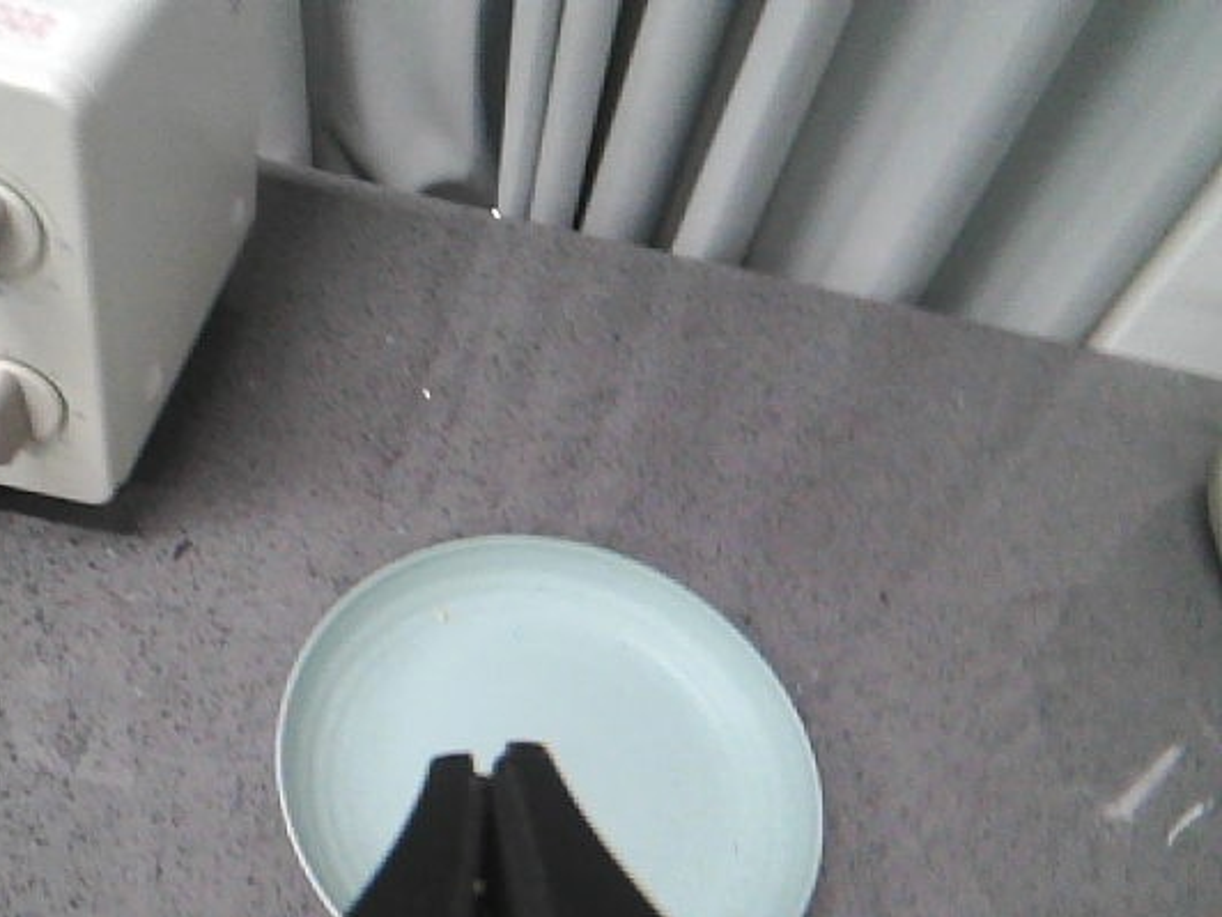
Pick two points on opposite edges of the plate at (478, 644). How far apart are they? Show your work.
True size ≈ 20.1 cm
Opposite edges: (285, 700), (819, 792)
Size in pixels = √((819 − 285)² + (792 − 700)²) = 542 px
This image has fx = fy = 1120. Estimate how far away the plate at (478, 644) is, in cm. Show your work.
Depth = focal length × true size ÷ size in pixels = 1120 × 20.1 ÷ 542 = 41.5 cm
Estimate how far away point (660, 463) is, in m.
0.56
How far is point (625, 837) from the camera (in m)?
0.42
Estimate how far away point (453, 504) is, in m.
0.51
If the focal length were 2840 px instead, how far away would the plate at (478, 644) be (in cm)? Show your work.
Depth = focal length × true size ÷ size in pixels = 2840 × 20.1 ÷ 542 = 105.3 cm
